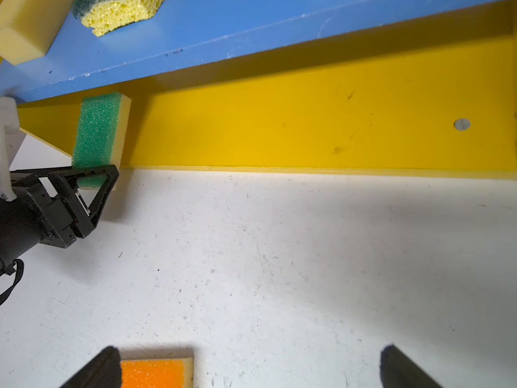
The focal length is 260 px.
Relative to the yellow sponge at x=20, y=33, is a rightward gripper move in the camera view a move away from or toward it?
away from
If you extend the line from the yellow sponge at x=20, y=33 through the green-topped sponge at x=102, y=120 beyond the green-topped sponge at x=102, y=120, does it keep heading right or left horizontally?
right
